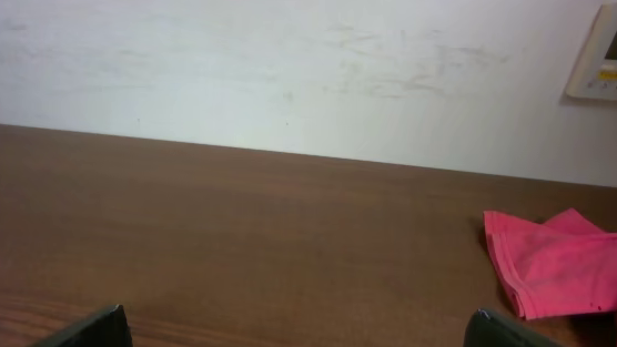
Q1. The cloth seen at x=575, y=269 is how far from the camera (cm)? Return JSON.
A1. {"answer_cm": 32.8}

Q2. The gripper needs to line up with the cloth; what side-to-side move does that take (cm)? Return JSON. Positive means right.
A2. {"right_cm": 25.4}

